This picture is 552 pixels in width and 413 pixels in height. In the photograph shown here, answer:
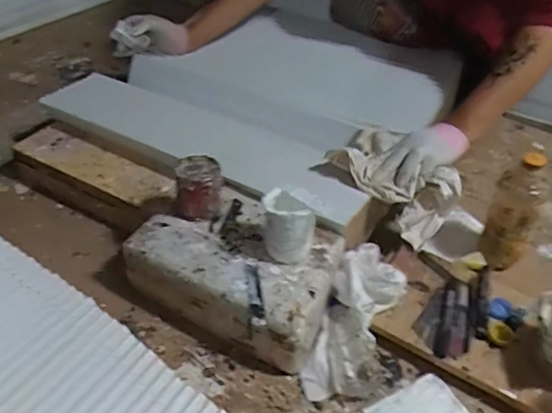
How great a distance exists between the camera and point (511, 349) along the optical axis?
29.08 inches

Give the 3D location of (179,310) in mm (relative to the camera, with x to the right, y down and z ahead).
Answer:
(-131, 140, 716)

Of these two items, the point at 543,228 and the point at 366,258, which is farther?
the point at 543,228

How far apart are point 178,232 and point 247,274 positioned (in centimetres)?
12.1

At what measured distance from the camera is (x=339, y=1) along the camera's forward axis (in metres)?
1.206

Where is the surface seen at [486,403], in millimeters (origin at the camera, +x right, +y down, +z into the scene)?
(270, 252, 681)

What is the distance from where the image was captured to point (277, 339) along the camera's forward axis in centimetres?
65.0

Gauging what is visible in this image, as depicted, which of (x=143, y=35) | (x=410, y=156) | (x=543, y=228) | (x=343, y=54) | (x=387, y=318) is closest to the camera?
(x=387, y=318)

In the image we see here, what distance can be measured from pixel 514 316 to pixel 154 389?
0.496 m

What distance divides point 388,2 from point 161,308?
818mm

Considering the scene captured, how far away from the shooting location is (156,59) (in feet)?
3.805

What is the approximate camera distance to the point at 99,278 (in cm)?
78.1

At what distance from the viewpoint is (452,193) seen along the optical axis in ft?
2.661

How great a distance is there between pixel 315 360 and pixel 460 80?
73.1 centimetres

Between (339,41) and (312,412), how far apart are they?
90.0 centimetres

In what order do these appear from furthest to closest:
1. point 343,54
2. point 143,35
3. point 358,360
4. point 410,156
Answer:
point 343,54
point 143,35
point 410,156
point 358,360

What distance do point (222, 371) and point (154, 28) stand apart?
2.511 ft

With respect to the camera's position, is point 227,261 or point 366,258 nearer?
point 227,261

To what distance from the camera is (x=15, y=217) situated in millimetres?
889

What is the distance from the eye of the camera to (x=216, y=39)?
4.075ft

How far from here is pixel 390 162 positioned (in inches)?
32.29

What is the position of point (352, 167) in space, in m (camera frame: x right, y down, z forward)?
(0.116, -0.060, 0.805)

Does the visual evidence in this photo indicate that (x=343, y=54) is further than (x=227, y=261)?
Yes
